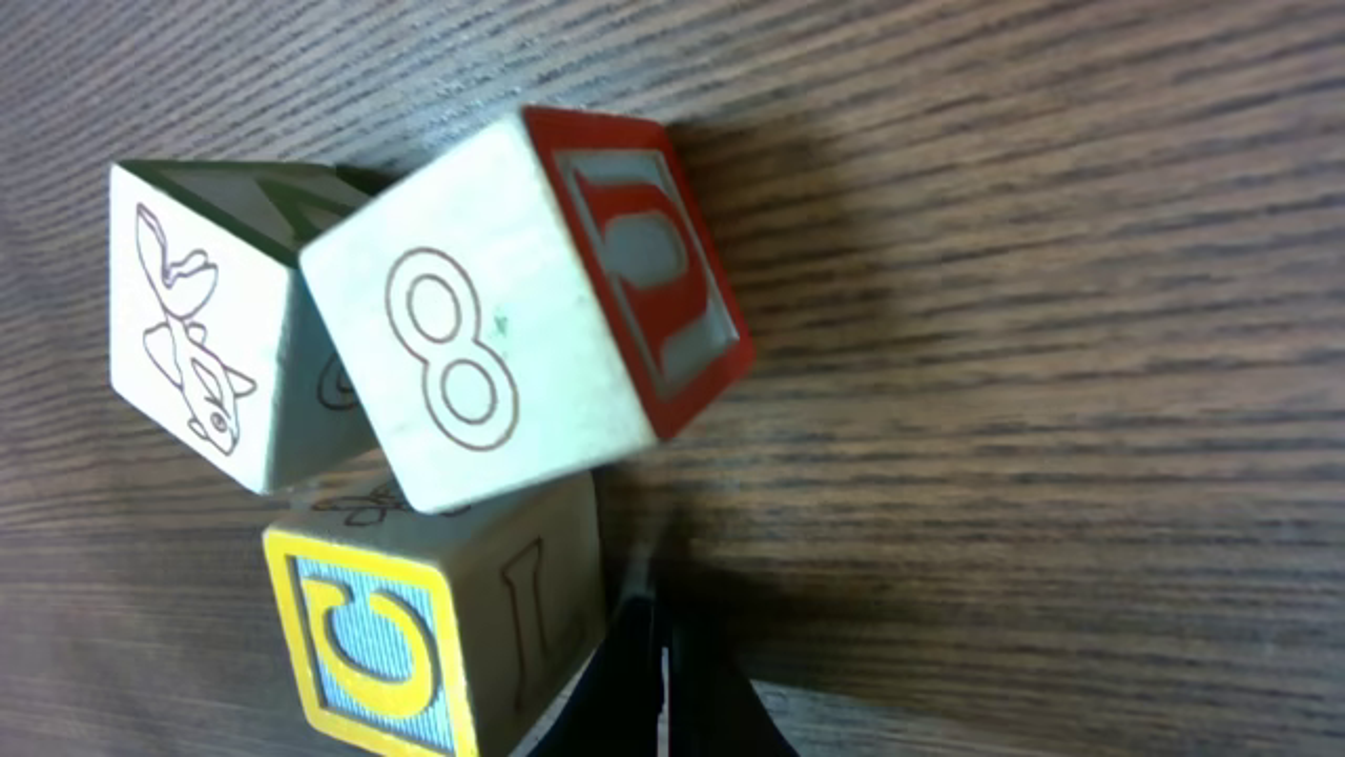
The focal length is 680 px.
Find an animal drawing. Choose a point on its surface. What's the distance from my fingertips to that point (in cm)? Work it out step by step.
Where the fingertips would meet: at (664, 627), depth ≈ 9.5 cm
Animal drawing: at (213, 385), depth ≈ 7.7 cm
Forward = object depth − fingertip depth = 7.7 − 9.5 = -1.8 cm
Right of the fingertips ≈ -5.2 cm
Down from the fingertips ≈ -3.4 cm
Total distance = √(forward² + right² + down²) = √((-1.8)² + (-5.2)² + (-3.4)²) = 6.5 cm
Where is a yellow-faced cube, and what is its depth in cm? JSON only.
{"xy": [442, 606], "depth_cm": 7.1}
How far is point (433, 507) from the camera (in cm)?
6.8
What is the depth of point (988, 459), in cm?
7.4
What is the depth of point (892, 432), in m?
0.08
